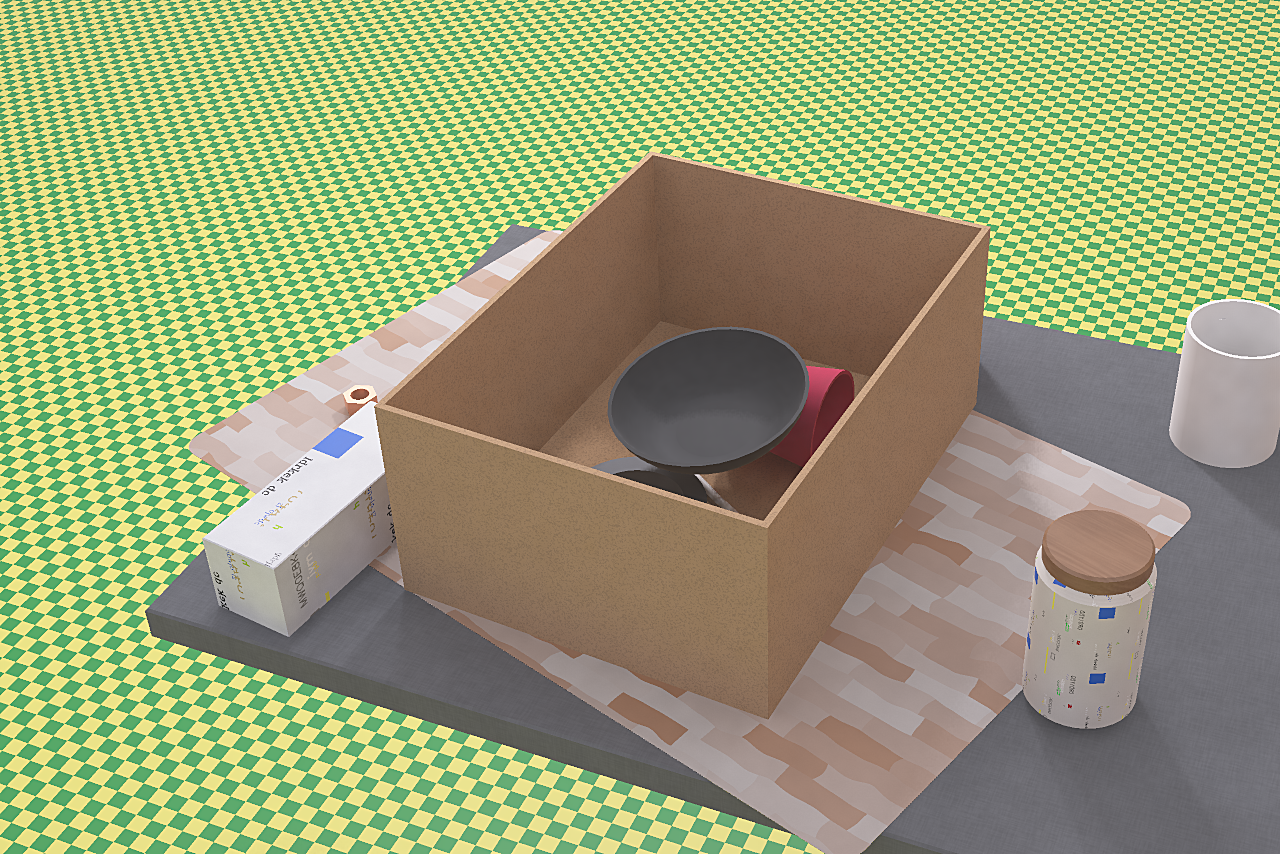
how far away is the mug at pixel x=1228, y=387 from the jar at pixel x=1089, y=618
Tell me briefly. It's about 0.32 m.
how far apart the surface at x=109, y=765 and the box at pixel x=305, y=530
Tell me briefly. About 0.96 m apart.
Which has more distance from the camera: the jar at pixel x=1089, y=618 or the surface at x=1225, y=470? Tell me briefly. The surface at x=1225, y=470 sits farther back.
